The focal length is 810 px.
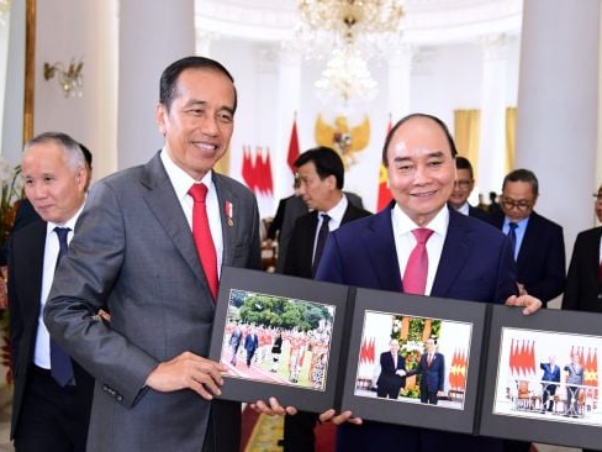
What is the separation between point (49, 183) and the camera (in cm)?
291

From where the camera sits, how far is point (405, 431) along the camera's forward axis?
2146 millimetres

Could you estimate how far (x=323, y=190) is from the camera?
179 inches

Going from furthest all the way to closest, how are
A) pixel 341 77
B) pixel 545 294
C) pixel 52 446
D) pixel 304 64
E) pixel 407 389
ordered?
pixel 304 64
pixel 341 77
pixel 545 294
pixel 52 446
pixel 407 389

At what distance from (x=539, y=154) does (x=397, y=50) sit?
10.4 metres

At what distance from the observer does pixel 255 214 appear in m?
2.24

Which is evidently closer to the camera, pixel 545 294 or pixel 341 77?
pixel 545 294

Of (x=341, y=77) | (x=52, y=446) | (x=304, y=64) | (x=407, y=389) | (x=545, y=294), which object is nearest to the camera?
(x=407, y=389)

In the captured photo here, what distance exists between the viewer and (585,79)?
5.90m

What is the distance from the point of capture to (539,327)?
1974 millimetres

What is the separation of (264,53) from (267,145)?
212 centimetres

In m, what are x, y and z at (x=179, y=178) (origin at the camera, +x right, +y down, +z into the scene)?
(-0.31, -0.12, 2.09)

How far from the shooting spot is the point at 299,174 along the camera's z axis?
474 centimetres

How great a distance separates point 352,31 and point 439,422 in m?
12.3

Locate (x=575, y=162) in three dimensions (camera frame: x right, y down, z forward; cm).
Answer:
(203, -47, 590)

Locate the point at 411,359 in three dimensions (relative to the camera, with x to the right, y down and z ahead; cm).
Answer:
(27, 33, 200)

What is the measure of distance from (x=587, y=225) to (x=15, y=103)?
15.1ft

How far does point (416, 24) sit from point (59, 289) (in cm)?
1631

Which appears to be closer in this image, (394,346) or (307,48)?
(394,346)

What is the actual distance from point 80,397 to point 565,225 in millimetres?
4220

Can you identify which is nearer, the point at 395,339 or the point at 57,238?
the point at 395,339

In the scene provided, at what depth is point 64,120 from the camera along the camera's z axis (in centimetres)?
776

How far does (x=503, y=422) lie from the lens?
195 cm
